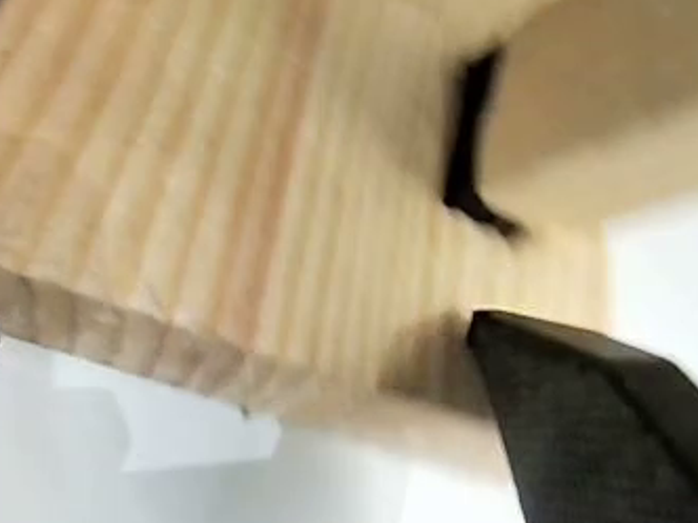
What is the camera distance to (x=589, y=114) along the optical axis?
0.091m

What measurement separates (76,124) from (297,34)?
43 millimetres

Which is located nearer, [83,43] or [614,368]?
[614,368]

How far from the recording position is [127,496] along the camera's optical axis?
9.1 centimetres

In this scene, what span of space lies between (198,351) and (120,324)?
1.2 centimetres

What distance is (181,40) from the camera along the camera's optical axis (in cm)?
10.2

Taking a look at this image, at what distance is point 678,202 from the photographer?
92 millimetres

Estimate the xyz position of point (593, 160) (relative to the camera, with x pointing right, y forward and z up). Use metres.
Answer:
(0.032, 0.090, 0.013)

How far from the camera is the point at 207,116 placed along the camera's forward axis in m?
0.098

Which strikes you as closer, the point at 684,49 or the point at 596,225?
the point at 684,49

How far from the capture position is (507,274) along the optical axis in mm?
111

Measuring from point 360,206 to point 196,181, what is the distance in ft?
0.087

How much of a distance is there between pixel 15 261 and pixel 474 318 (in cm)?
6.8

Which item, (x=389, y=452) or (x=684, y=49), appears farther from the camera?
(x=389, y=452)

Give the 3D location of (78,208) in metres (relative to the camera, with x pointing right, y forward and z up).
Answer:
(-0.037, 0.084, 0.007)

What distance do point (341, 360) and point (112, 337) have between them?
0.110 ft

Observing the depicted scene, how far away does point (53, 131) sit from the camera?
0.285 feet

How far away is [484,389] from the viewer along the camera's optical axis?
0.100 meters

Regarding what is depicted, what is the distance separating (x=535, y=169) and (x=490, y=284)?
2.1 centimetres

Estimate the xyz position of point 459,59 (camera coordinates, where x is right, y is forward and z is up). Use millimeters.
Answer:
(20, 126, 38)

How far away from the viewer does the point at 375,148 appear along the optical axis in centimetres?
10.9
